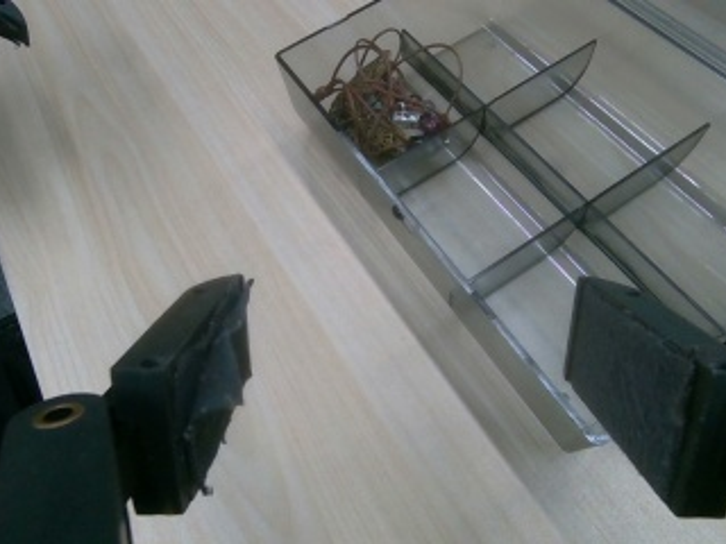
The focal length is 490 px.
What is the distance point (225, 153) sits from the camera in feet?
0.784

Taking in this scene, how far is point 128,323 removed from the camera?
20.8cm

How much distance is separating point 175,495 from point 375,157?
16.5 cm

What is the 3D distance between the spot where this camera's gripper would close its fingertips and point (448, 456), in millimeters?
84

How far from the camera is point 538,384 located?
0.451ft

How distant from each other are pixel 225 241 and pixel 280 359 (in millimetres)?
61

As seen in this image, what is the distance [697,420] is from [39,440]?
0.085 meters

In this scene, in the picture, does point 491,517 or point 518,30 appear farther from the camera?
point 518,30

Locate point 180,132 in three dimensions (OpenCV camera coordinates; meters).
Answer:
(-0.092, -0.071, 0.249)

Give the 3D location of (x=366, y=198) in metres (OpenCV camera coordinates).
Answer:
(0.001, -0.030, 0.201)

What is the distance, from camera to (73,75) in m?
0.278

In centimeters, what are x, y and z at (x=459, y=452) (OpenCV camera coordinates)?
(3.3, 6.3, 17.1)

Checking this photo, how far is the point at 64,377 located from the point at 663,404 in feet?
0.694

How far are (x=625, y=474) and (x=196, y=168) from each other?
8.56 inches

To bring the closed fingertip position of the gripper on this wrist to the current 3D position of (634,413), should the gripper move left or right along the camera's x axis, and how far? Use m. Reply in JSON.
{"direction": "right", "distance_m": 0.036}

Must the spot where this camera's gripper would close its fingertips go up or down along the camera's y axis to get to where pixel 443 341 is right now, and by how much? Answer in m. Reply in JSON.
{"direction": "down", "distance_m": 0.020}

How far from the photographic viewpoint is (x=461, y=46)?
0.817ft

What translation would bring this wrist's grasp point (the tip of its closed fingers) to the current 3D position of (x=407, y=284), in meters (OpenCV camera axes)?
(0.009, -0.001, 0.087)

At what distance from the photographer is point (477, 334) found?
169 millimetres

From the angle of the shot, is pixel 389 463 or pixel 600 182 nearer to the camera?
pixel 389 463

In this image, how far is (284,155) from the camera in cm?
23.4

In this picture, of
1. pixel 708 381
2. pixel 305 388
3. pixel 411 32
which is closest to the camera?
pixel 708 381

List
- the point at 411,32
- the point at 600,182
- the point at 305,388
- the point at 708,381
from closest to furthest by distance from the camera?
the point at 708,381
the point at 305,388
the point at 600,182
the point at 411,32

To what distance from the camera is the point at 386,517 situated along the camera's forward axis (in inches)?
6.49

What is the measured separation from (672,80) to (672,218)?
0.075 metres

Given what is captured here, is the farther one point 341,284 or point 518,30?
point 518,30

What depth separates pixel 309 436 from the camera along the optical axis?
0.179m
